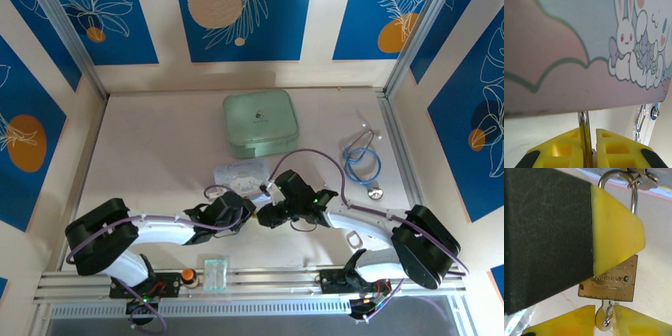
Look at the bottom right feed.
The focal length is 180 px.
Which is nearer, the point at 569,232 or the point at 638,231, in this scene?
the point at 569,232

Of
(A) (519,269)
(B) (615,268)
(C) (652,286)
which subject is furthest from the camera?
(C) (652,286)

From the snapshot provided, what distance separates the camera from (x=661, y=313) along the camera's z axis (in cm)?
13.3

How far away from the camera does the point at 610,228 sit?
0.246 ft

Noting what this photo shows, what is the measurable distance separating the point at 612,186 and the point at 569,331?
0.13m

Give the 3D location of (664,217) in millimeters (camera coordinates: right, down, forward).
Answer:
(60, -27, 134)

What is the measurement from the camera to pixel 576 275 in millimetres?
68

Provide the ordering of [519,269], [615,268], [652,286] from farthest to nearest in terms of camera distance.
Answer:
[652,286] > [615,268] > [519,269]

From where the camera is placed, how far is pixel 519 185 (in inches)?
2.35

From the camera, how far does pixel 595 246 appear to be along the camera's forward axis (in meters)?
0.07

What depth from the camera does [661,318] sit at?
0.434 feet

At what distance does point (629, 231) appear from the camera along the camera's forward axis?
84 millimetres

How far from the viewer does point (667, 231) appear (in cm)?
13.2

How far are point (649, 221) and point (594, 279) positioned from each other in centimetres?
7.9

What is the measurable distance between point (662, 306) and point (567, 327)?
0.09m

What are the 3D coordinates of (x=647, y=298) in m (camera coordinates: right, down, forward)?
(0.048, 0.037, 0.139)

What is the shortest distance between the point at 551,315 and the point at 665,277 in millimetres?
133

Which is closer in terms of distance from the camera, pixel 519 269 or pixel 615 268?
pixel 519 269

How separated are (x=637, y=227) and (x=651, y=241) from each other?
56 mm

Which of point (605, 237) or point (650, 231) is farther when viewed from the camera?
point (650, 231)

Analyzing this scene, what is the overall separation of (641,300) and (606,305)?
0.189 ft

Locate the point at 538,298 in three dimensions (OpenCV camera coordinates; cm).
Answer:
(-1.7, 1.6, 6.4)

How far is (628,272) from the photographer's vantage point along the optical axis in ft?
0.30
